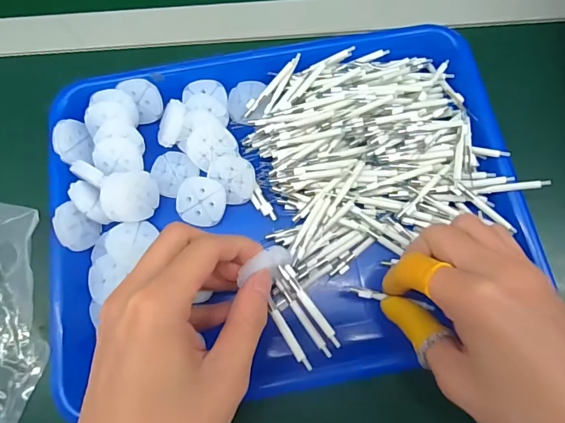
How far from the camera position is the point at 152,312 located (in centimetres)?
19.2

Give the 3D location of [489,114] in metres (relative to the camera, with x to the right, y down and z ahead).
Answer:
(0.155, -0.073, 0.313)

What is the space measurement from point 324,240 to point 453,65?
175mm

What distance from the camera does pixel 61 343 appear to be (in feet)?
0.923

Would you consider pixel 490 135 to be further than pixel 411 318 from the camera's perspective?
Yes

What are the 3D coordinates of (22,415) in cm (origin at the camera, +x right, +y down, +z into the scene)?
(-17.6, 13.8, 29.6)

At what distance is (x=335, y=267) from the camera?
306mm

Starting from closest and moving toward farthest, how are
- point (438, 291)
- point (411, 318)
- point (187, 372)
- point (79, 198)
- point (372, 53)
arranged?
point (187, 372) → point (438, 291) → point (411, 318) → point (79, 198) → point (372, 53)

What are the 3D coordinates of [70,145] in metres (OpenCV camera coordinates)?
(-0.154, -0.049, 0.305)

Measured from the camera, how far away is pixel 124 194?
293 millimetres

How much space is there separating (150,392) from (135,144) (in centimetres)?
18.3

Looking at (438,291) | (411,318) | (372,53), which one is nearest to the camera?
(438,291)

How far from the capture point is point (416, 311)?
25.6 centimetres

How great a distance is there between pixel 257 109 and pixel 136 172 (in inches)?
4.00

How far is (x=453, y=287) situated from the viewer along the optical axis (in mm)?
214

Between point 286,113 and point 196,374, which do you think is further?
point 286,113

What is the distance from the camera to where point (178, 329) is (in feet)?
0.654

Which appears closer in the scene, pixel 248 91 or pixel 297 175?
pixel 297 175

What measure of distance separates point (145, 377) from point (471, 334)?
0.153m

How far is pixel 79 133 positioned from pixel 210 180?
4.25 inches

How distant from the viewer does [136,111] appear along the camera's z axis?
0.322 m

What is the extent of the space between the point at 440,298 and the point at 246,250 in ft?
0.351

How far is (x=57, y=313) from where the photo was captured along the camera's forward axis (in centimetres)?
28.2
